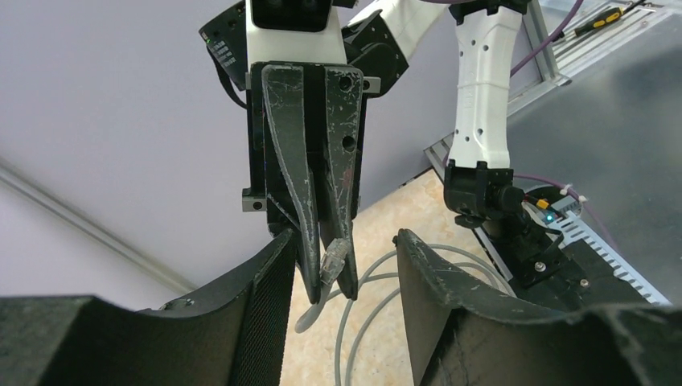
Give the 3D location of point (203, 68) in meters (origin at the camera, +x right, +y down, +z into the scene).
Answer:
(-0.269, -0.234, 0.650)

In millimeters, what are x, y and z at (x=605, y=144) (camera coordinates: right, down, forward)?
(405, -76, 539)

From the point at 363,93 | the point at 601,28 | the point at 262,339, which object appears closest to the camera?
the point at 262,339

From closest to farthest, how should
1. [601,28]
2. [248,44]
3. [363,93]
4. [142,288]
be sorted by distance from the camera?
[248,44]
[363,93]
[601,28]
[142,288]

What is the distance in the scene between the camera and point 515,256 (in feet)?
1.595

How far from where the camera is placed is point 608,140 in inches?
21.29

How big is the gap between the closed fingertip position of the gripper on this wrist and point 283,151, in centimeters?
6.0

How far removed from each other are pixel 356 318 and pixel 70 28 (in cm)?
70.2

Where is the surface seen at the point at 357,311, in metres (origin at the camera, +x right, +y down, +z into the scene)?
(0.019, 0.208, 0.609)

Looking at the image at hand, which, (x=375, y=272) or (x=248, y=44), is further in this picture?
(x=375, y=272)

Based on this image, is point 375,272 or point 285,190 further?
point 375,272

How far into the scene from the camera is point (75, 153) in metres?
0.712

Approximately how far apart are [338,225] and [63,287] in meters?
0.795

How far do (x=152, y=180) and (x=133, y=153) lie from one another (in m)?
0.071

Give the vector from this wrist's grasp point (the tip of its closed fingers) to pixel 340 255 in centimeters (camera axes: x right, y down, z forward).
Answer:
(-0.3, 0.9, 1.2)

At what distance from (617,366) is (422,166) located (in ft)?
2.662

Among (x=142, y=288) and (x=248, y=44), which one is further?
(x=142, y=288)

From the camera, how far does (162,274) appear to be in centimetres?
89.4

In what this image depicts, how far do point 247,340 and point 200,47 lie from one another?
676 millimetres

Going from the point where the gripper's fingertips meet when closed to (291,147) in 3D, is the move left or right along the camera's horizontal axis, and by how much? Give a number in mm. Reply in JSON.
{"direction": "left", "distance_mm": 29}

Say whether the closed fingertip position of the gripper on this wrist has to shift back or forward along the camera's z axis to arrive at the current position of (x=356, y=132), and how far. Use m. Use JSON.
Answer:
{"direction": "forward", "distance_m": 0.044}

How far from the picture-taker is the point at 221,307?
0.069 m

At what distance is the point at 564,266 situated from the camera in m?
0.448

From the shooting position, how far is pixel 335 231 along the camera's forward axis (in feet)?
0.567

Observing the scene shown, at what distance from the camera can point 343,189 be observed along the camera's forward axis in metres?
0.181

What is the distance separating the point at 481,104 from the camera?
42.3cm

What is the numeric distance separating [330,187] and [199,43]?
22.82 inches
